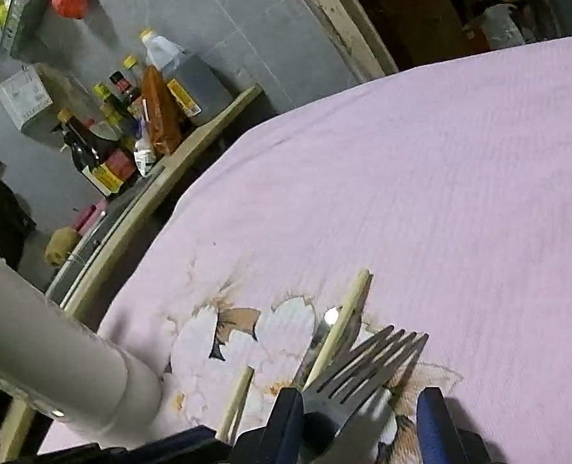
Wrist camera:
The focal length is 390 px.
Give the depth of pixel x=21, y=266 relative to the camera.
It's about 843mm away.
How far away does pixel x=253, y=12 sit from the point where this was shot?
Roughly 650mm from the viewpoint.
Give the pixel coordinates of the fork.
x=362, y=379
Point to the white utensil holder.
x=55, y=353
